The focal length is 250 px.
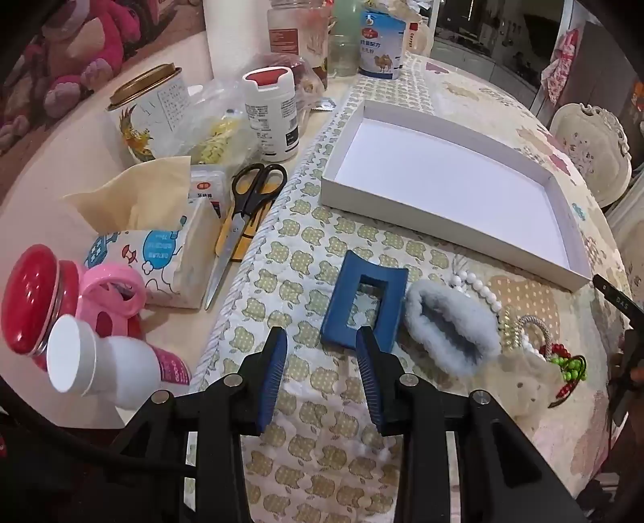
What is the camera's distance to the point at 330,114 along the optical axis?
13.25 inches

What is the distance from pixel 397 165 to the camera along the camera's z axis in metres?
0.26

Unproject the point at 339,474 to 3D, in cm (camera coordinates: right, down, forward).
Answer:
(1.2, 13.8, 12.6)

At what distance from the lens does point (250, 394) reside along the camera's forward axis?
7.3cm

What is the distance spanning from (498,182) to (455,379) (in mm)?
271

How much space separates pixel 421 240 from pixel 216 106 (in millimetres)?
251

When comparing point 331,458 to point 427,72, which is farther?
point 427,72

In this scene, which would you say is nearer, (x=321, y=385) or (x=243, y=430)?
(x=243, y=430)

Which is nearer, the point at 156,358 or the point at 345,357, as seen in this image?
the point at 156,358

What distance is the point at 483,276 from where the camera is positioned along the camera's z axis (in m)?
0.20

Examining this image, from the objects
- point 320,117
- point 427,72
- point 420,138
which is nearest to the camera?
point 420,138

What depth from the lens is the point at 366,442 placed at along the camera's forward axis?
13.8cm

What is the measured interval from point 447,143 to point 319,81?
0.22 m

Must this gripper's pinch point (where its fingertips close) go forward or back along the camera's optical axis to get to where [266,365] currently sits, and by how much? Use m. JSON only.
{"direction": "back", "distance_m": 0.042}

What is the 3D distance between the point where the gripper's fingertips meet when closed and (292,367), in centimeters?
5.2

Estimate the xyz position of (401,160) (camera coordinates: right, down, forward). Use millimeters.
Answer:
(97, -133, 268)

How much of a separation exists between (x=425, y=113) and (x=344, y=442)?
398 millimetres

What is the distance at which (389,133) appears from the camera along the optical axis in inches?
11.78

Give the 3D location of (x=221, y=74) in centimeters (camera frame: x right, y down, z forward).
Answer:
(-16.0, -31.0, 27.6)

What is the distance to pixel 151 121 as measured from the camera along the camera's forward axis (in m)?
0.15

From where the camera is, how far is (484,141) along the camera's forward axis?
0.28m

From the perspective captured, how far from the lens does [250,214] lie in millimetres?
222

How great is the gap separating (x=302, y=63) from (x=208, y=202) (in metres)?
0.27

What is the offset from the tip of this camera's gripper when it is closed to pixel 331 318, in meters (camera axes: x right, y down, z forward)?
(0.006, -0.005, 0.023)

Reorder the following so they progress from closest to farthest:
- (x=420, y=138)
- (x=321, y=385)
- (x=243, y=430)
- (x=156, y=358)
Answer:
1. (x=243, y=430)
2. (x=156, y=358)
3. (x=321, y=385)
4. (x=420, y=138)

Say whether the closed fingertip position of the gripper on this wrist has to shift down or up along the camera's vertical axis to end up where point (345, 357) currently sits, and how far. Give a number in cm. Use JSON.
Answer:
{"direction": "down", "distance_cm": 2.7}

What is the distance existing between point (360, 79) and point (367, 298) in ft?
1.64
